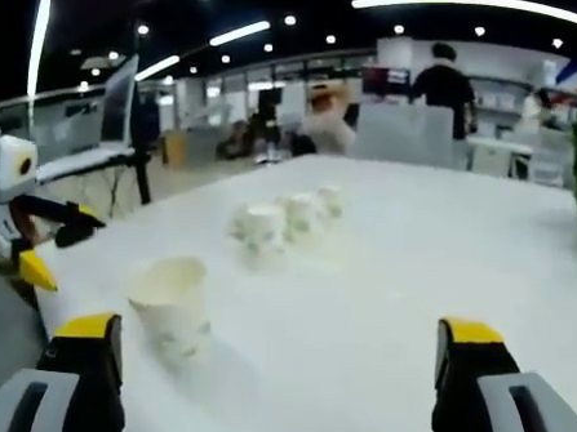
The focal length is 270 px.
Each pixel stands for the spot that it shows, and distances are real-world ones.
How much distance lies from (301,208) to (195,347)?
0.241m

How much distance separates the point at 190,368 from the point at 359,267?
254 mm

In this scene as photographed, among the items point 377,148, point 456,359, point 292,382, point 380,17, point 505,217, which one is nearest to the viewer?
point 456,359

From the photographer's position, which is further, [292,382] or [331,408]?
[292,382]

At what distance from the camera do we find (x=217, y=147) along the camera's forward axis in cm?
551.4

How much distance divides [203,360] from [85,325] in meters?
0.167

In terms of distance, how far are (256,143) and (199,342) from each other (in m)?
5.583

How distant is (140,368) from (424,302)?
310 millimetres

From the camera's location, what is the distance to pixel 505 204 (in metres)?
0.566

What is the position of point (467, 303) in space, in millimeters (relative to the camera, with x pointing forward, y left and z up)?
(266, -216, -108)

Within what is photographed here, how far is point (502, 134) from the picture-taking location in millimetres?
3483

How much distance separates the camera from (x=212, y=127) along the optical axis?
17.491 ft

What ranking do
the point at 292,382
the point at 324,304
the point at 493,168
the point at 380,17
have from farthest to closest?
the point at 380,17 → the point at 493,168 → the point at 324,304 → the point at 292,382

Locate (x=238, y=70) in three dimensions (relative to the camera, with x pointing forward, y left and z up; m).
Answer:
(5.113, 1.039, 3.067)

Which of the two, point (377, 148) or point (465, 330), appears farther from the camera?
point (377, 148)

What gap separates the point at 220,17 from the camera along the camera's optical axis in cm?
355.2

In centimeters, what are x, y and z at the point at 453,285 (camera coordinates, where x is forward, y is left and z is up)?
(30.3, -21.6, -9.3)

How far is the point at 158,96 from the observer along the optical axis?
492.9cm

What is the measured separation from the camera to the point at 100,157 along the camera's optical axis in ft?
1.816

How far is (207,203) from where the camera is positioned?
660 millimetres

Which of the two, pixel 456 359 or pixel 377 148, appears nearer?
pixel 456 359

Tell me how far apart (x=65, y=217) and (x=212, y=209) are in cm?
36.5

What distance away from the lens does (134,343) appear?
0.229 meters
